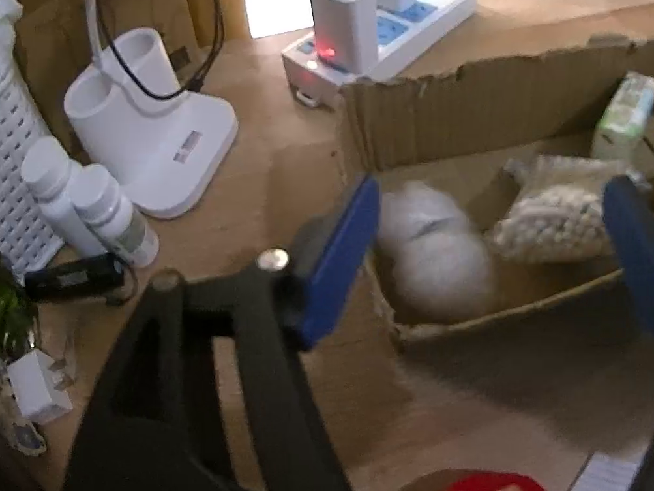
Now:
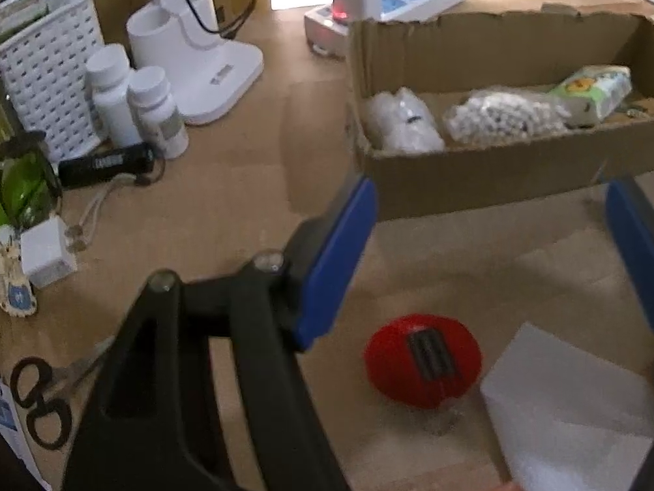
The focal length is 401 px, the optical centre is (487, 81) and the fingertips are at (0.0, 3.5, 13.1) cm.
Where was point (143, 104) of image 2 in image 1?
[92, 220]
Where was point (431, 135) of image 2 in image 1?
[464, 243]
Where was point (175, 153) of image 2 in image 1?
[145, 261]
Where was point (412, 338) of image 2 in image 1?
out of view
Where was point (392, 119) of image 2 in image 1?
[407, 235]
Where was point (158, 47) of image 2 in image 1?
[105, 126]
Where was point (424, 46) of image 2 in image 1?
[439, 105]
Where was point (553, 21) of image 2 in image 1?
[601, 56]
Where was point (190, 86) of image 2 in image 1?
[150, 169]
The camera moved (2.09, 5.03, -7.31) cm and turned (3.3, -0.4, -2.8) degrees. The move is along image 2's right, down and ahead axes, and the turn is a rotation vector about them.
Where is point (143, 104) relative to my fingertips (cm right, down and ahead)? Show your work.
Match in image 1: (92, 220)
Lens distortion: too large to triangulate
Depth by eye ≈ 18.6 cm
Right of the camera ≈ -22.0 cm
Down from the camera ≈ 1.5 cm
Offset = (right, down, depth) - fingertips = (-22.0, 1.5, 18.6) - (0.0, 3.5, 13.1) = (-22.0, -2.0, 5.5) cm
Between the fingers? no
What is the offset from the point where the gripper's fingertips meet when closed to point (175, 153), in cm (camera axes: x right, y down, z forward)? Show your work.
Match in image 1: (145, 261)
Lens distortion: too large to triangulate
Depth by eye ≈ 21.4 cm
Right of the camera ≈ -21.8 cm
Down from the camera ≈ 5.0 cm
Offset = (right, down, depth) - fingertips = (-21.8, 5.0, 21.4) - (0.0, 3.5, 13.1) = (-21.8, 1.5, 8.3) cm
Between the fingers? no
